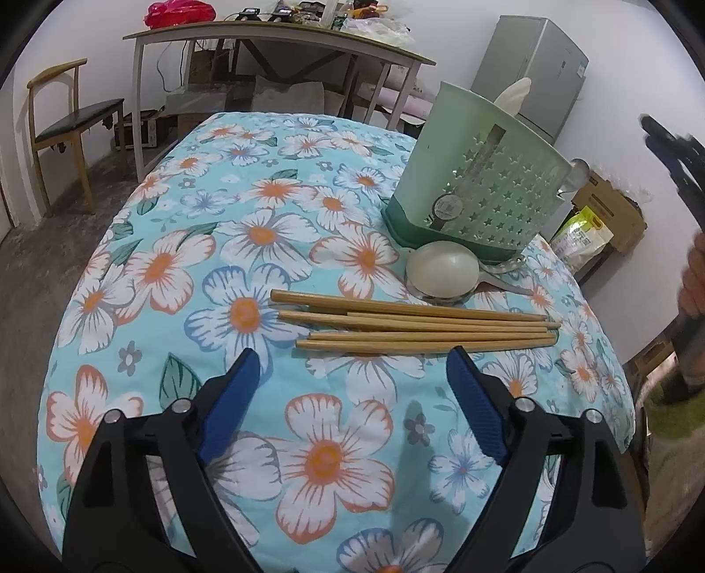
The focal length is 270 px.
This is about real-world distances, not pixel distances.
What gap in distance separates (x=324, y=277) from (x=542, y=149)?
203 millimetres

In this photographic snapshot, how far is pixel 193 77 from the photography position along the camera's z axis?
1.07m

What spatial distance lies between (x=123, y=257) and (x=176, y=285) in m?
0.06

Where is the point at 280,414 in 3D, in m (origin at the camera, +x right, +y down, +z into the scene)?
(-0.033, 0.060, 0.108)

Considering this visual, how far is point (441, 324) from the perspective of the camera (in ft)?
0.56

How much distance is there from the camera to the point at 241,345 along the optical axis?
12.3cm

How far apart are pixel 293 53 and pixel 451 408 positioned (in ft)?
6.57

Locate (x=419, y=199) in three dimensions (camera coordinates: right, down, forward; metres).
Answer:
(0.053, -0.066, 0.210)

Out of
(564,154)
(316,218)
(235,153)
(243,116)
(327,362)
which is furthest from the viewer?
(564,154)

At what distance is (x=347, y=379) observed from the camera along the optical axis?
131 millimetres

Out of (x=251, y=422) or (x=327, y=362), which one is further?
(x=327, y=362)

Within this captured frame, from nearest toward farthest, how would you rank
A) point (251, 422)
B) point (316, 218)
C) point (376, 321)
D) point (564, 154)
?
point (251, 422) < point (376, 321) < point (316, 218) < point (564, 154)

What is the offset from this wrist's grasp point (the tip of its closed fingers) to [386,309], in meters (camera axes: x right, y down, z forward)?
(0.020, -0.017, 0.031)

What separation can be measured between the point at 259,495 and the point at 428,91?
7.892 feet

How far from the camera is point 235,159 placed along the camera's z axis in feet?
0.82

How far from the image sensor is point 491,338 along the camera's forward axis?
6.95 inches

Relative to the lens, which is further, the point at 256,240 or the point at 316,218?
the point at 316,218

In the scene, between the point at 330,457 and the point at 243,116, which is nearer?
the point at 330,457

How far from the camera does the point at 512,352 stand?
17.7 cm

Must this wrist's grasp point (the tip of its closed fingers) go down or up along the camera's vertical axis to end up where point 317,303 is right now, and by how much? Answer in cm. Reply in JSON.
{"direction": "up", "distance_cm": 2.2}

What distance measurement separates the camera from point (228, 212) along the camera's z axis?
18.6 centimetres

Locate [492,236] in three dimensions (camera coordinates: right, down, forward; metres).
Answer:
(0.138, -0.044, 0.241)

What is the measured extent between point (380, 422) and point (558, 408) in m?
0.16

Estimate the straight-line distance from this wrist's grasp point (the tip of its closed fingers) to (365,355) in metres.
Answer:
0.02

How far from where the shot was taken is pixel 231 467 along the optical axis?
0.09 m

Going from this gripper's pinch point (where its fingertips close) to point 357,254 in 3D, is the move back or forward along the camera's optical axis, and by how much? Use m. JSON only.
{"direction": "forward", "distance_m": 0.060}

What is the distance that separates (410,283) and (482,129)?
0.13 meters
